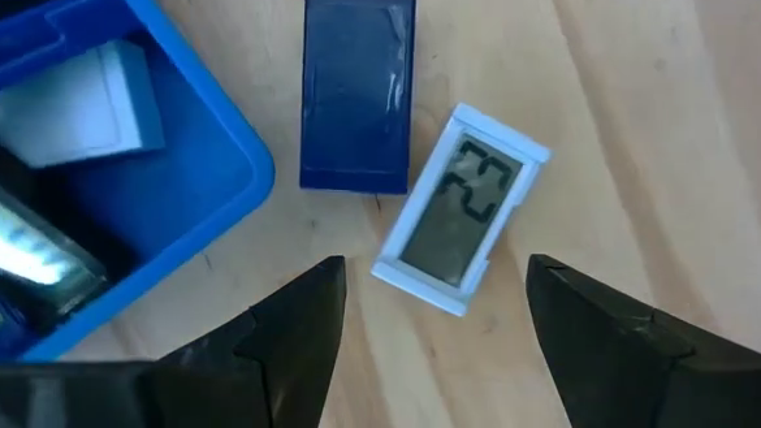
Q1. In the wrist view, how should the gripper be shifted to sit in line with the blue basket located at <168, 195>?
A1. 91 millimetres left; 7 millimetres up

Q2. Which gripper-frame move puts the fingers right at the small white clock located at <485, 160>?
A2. 17 millimetres right; 20 millimetres up; 38 millimetres forward

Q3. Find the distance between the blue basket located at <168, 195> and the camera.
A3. 144 millimetres

